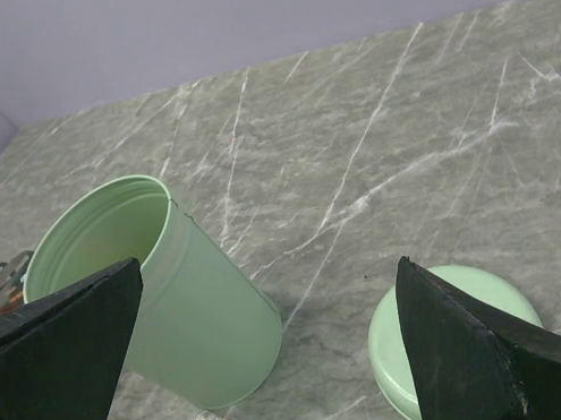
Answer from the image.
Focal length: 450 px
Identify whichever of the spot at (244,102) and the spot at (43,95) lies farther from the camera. The spot at (43,95) is further away.
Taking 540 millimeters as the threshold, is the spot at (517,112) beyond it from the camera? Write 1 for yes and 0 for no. 0
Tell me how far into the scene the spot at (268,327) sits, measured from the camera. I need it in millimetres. About 335 millimeters.
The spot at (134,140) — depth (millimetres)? It's about 652 millimeters away.
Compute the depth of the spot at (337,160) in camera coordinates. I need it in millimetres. 449 millimeters or so.
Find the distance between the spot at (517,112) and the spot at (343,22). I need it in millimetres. About 262 millimeters, straight-line.
